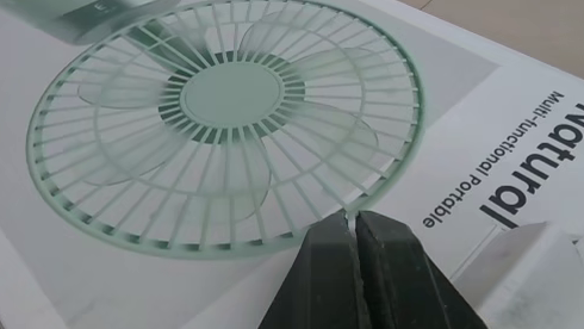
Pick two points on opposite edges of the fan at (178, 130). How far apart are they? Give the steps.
Physical size ≈ 10.3 cm
Opposite edges: (28, 142), (421, 113)
Size in the image = √((421 − 28)² + (142 − 113)²) = 394 px
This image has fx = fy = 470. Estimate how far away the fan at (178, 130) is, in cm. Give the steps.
Distance from the camera = focal length × physical size ÷ size in the image = 470 × 10.3 ÷ 394 = 12.3 cm
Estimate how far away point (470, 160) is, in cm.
11.5
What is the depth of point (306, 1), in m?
0.159
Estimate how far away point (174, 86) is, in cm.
13.4
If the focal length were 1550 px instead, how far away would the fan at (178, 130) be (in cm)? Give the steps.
Distance from the camera = focal length × physical size ÷ size in the image = 1550 × 10.3 ÷ 394 = 40.5 cm
